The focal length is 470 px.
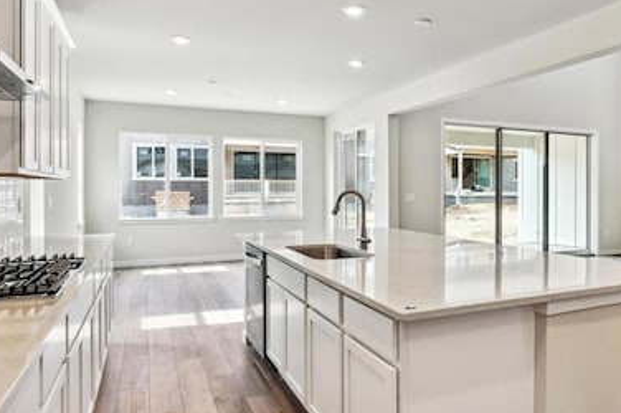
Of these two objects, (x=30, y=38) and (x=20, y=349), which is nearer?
(x=20, y=349)

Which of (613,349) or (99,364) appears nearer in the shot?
(613,349)

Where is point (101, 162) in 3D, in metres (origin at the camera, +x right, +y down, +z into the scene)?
(-3.14, -0.69, 7.75)

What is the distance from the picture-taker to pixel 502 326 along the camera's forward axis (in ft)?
5.56

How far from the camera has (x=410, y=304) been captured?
157 centimetres

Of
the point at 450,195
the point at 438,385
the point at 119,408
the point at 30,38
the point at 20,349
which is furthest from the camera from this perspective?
the point at 450,195

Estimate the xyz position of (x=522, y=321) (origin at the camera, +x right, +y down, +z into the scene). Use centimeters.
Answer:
(82, 44, 172)

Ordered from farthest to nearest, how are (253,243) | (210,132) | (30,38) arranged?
(210,132) → (253,243) → (30,38)

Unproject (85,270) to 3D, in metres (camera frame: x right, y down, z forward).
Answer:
(-1.08, 0.30, 2.49)

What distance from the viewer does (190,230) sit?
8203mm

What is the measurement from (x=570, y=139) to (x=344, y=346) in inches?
293

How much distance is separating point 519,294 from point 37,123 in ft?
7.91

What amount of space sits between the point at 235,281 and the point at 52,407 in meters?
4.98

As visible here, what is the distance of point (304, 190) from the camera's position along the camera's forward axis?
8.72m

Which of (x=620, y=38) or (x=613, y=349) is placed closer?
(x=613, y=349)

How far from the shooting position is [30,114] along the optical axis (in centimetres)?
245

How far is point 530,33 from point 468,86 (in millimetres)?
1051

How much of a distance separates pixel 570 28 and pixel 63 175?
12.9 ft

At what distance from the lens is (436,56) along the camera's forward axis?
15.8 ft

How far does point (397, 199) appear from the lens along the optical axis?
6.61 m

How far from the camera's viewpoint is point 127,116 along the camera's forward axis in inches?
309

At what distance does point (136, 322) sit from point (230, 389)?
1.97m

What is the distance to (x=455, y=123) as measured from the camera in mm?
6796
